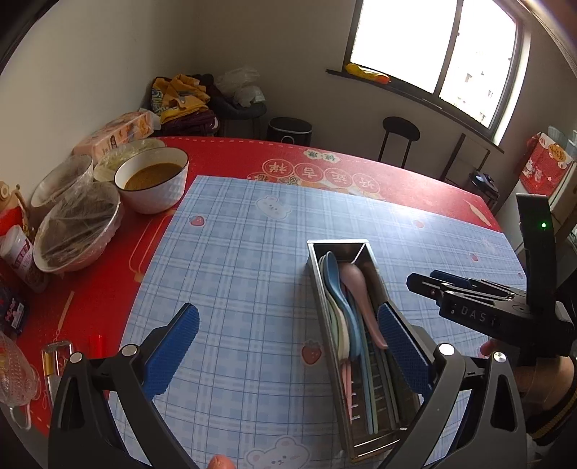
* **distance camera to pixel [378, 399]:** 8.0 in
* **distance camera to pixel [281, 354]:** 9.3 in
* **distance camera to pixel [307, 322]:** 10.5 in
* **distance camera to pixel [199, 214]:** 14.4 in
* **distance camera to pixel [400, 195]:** 19.7 in
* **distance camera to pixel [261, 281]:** 11.8 in
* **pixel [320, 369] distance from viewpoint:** 9.0 in
